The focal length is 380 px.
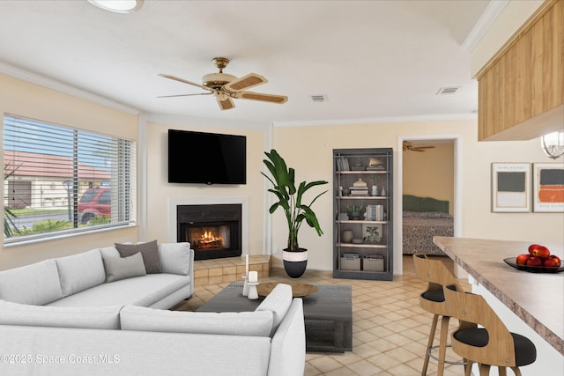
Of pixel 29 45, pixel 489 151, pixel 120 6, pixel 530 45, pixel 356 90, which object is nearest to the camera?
pixel 530 45

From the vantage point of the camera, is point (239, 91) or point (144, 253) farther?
point (144, 253)

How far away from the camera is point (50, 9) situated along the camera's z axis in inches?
97.8

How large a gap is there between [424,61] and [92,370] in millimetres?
3366

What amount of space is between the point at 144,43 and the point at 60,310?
2.10m

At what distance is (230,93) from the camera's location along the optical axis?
138 inches

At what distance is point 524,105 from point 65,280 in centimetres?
354

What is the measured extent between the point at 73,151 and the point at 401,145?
4.59m

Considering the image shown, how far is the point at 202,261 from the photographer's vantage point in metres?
5.82

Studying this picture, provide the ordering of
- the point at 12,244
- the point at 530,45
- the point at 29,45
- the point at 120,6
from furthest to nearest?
the point at 12,244, the point at 29,45, the point at 120,6, the point at 530,45

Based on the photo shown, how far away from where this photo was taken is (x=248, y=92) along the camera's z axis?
3.50 m

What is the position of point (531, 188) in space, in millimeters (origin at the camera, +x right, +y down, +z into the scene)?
(3561, 13, 5387)

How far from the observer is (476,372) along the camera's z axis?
2656 millimetres

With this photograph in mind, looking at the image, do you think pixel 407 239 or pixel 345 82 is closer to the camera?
pixel 345 82

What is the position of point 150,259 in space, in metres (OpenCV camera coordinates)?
(-1.43, 0.78, 4.11)

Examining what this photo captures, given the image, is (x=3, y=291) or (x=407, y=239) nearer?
(x=3, y=291)

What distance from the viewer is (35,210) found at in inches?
158

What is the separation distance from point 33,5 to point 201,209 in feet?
12.8

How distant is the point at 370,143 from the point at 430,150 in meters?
3.05

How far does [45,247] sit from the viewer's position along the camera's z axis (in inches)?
159

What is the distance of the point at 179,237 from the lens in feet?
19.4

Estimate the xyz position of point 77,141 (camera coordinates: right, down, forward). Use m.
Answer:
(-2.47, -0.56, 4.56)

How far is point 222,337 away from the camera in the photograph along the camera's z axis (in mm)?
1750
